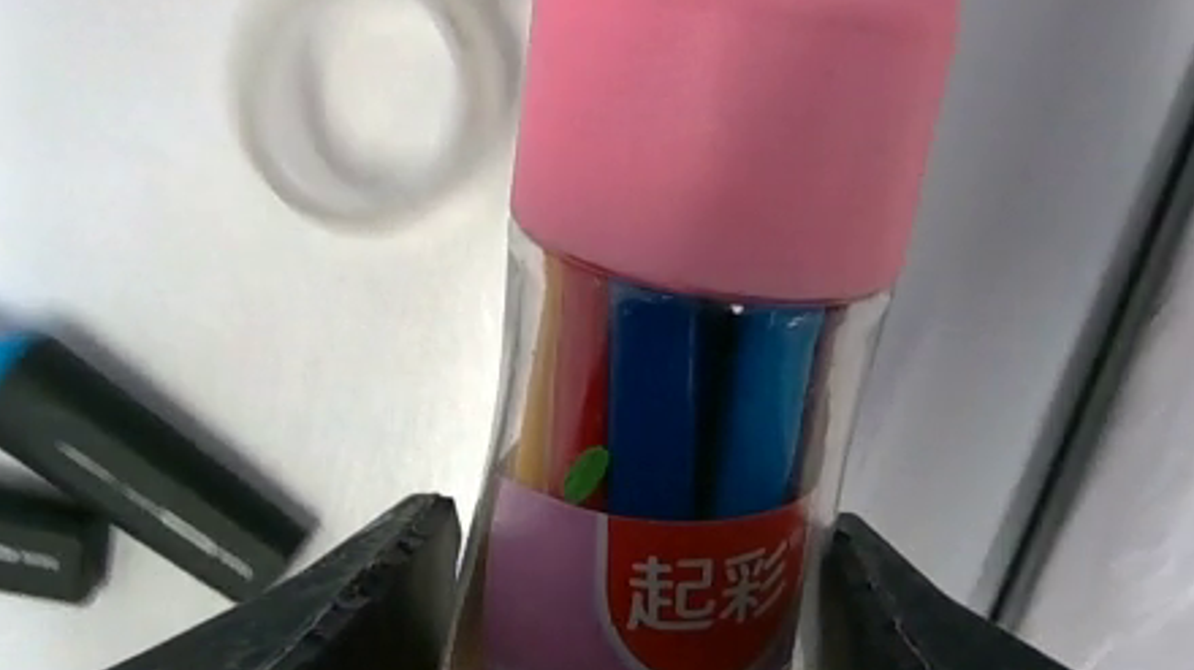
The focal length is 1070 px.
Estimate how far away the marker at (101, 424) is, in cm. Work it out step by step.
Actual size ≈ 2.5 cm
Endpoints: (59, 487), (126, 388)
Size in pixels = √((126 − 59)² + (487 − 388)²) = 120 px
Distance from the camera = focal length × actual size ÷ size in pixels = 1070 × 2.5 ÷ 120 = 22.3 cm
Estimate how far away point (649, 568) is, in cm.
10.8
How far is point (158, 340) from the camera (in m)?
0.234
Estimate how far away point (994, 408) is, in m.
0.224
